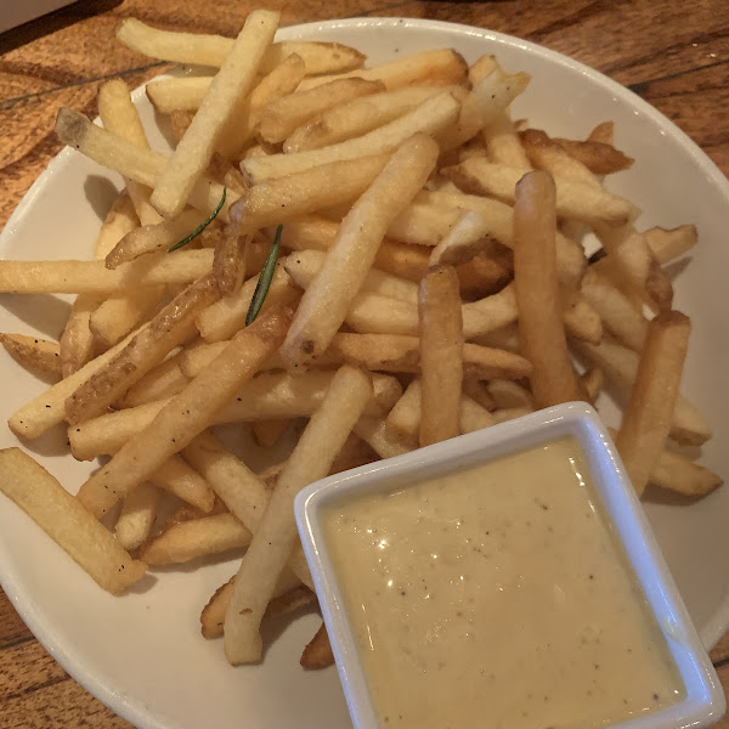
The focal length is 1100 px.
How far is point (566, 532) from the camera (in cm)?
23.4
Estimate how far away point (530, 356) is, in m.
0.265
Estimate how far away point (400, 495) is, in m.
0.238
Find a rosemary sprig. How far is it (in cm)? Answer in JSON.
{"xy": [264, 280], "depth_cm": 26.5}
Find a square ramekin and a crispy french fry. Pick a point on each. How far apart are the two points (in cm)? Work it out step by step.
Square ramekin: at (615, 512), depth ≈ 23.3 cm
Crispy french fry: at (282, 512), depth ≈ 25.0 cm
Offset across the image ≈ 7.2 cm
Depth offset = 25.0 − 23.3 = 1.7 cm
Distance = √(offset across the image² + depth offset²) = √(7.2² + 1.7²) = 7.4 cm
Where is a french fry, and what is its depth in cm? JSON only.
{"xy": [238, 408], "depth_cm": 26.8}
